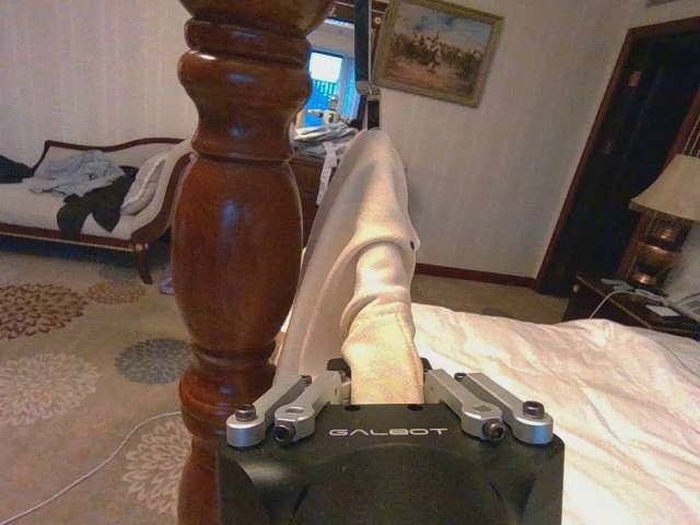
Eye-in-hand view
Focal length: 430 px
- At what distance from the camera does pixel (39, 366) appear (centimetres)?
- ~186 cm.
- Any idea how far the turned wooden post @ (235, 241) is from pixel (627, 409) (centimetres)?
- ~139 cm.
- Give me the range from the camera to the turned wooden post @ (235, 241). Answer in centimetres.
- ~24 cm.
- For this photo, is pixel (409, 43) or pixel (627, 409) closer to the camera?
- Pixel (627, 409).
